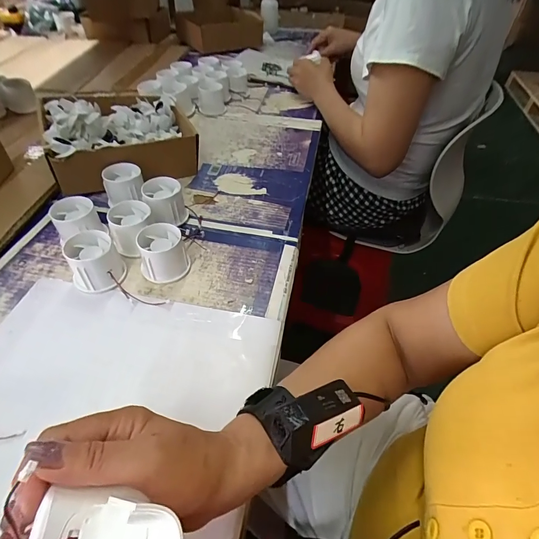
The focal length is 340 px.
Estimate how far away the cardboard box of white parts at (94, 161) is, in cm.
55.1
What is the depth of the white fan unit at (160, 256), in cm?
40.6
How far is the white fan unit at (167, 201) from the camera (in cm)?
46.0
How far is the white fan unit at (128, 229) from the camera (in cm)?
42.7
